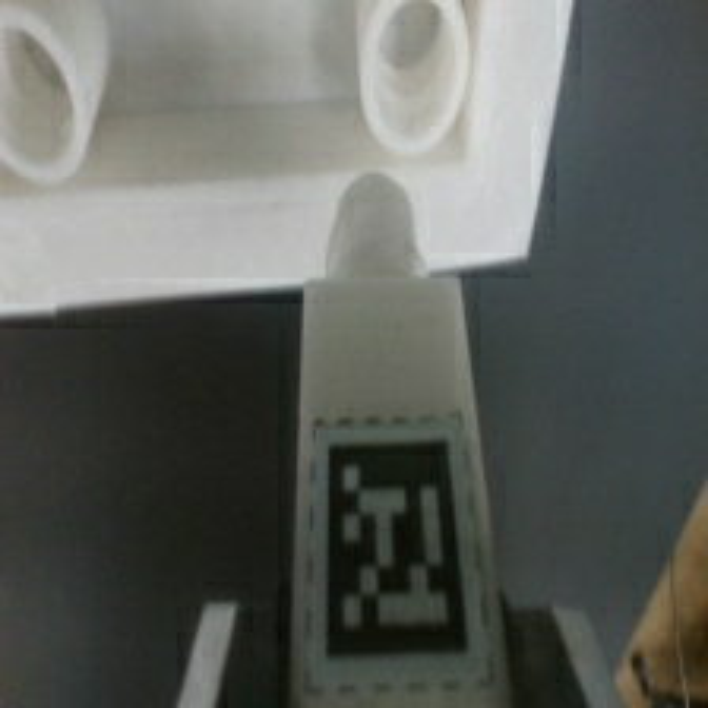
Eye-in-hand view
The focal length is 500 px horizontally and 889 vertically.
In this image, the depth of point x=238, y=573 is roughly 305 millimeters.
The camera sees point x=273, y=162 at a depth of 165 millimeters.
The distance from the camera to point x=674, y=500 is 311 millimeters.
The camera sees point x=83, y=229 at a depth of 165 millimeters.
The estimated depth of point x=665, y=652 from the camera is 1490 millimeters.
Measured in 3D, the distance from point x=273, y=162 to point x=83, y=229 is 63 millimeters.
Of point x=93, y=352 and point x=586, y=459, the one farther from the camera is point x=586, y=459.
